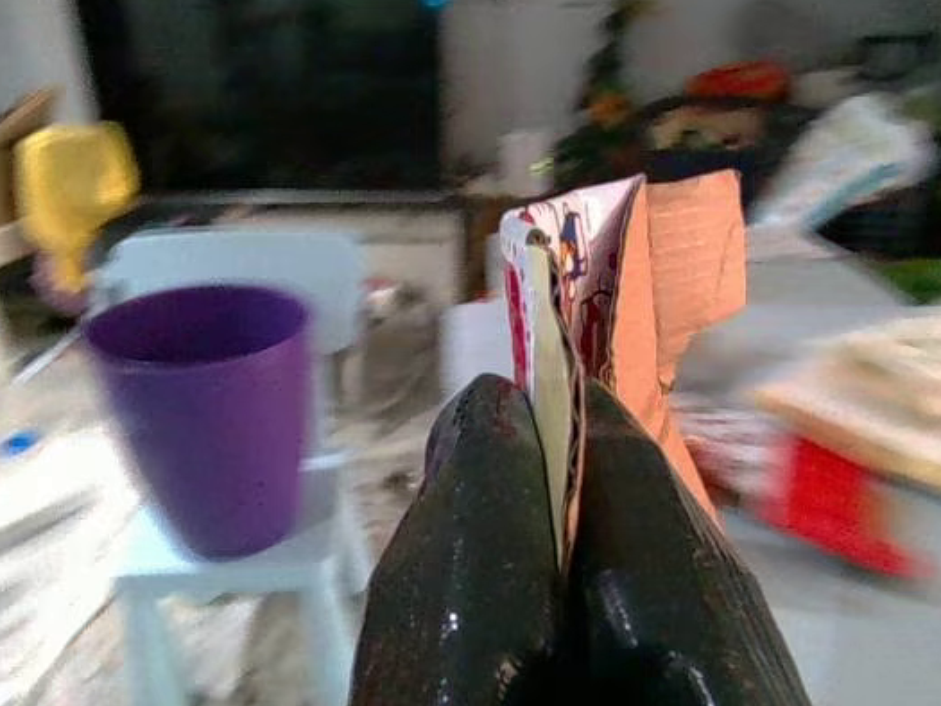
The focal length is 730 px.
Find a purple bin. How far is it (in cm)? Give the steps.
Location: (203, 366)
Edge pixels: (119, 422), (305, 422)
Apparent size = 305 − 119 = 186 px
Real size ≈ 21.8 cm
Depth = focal length × real size / apparent size = 730 × 21.8 / 186 = 85.6 cm
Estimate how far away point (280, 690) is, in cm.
110.3
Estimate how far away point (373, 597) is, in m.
0.062
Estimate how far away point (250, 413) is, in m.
0.859
